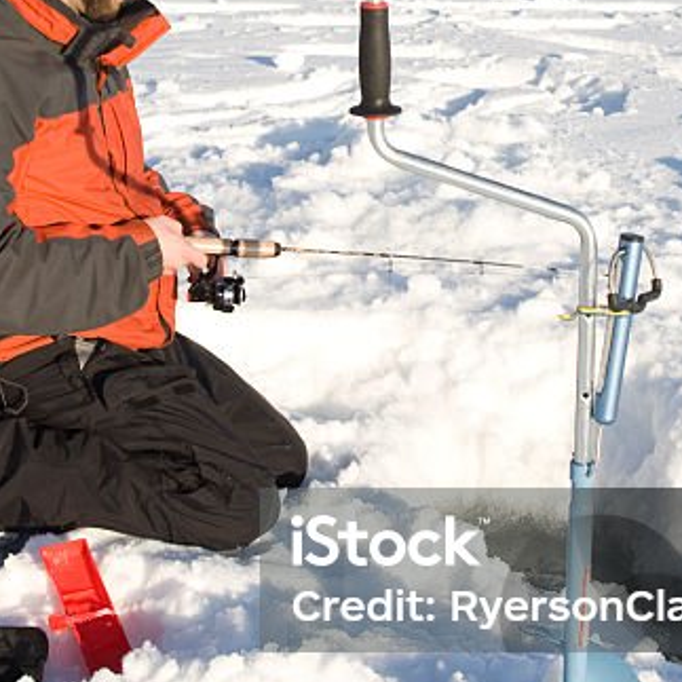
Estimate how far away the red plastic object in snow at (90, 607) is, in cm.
266.6
